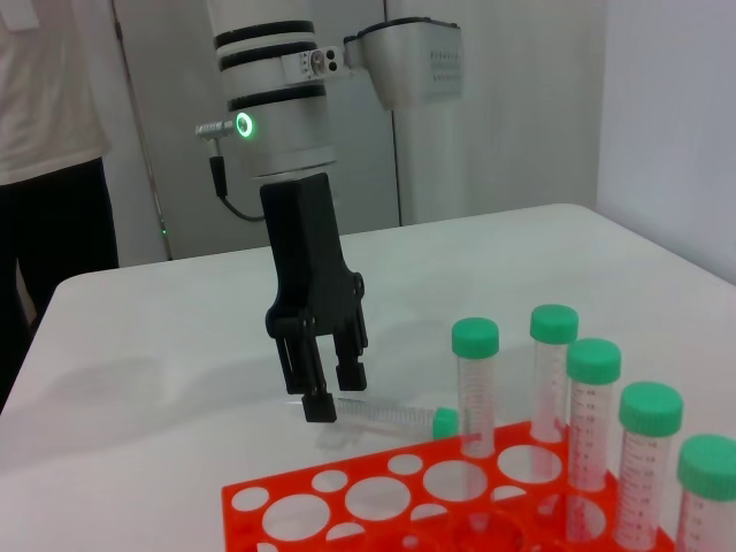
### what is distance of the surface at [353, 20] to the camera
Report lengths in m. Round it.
Roughly 1.97 m.

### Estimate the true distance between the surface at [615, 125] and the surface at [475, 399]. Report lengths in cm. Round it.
Looks like 63 cm.

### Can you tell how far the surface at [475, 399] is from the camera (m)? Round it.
It's 0.27 m away.

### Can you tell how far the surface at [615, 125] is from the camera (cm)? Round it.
The depth is 80 cm.

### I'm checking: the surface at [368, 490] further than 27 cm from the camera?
yes

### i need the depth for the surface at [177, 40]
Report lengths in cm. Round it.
190 cm from the camera.

